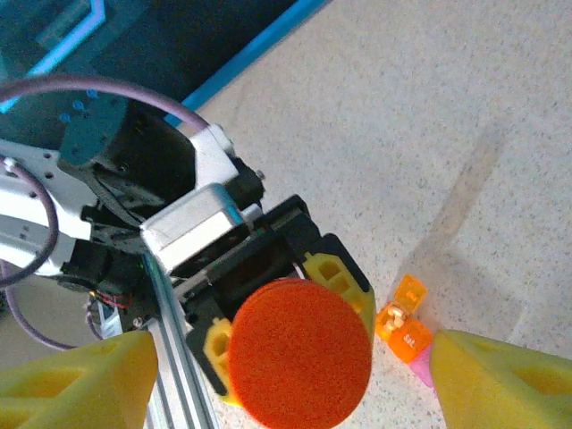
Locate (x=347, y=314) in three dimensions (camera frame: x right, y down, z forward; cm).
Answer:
(2.0, 3.2, 11.7)

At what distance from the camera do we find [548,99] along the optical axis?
1.344ft

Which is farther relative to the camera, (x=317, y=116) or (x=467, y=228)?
(x=317, y=116)

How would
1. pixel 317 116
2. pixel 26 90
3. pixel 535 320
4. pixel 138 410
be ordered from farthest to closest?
pixel 317 116, pixel 535 320, pixel 26 90, pixel 138 410

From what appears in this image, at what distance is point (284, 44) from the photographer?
65.7cm

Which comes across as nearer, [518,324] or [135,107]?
[135,107]

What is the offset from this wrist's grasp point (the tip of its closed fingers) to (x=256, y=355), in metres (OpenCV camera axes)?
(-0.011, 0.010, 0.020)

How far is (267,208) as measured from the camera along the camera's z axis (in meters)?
0.527

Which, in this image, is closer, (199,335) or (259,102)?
(199,335)

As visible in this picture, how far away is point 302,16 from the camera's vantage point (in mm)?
678

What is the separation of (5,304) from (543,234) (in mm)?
939

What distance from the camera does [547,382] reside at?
0.071m

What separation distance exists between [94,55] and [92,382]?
69.7 centimetres

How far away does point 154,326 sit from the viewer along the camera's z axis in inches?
20.92

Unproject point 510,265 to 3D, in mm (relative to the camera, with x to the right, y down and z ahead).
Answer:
(233, 50, 362)

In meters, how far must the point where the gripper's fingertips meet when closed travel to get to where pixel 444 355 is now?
0.038

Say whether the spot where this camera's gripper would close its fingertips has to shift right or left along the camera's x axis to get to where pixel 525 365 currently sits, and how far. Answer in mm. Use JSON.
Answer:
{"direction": "right", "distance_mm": 47}

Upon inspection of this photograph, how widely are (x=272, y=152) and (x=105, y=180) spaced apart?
378 millimetres

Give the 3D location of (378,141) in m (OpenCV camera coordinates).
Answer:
(0.127, -0.107, 0.488)

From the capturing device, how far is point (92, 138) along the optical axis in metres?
0.203

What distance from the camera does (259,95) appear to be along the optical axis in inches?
24.86

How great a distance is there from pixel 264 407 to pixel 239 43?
2.441 feet

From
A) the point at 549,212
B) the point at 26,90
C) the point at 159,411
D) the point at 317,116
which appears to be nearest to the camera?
the point at 26,90

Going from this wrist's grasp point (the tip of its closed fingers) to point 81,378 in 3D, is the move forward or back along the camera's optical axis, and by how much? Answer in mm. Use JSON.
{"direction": "back", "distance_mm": 27}

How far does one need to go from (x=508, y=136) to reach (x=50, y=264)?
577 mm

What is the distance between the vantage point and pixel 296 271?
0.724 ft

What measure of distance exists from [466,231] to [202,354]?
32.9cm
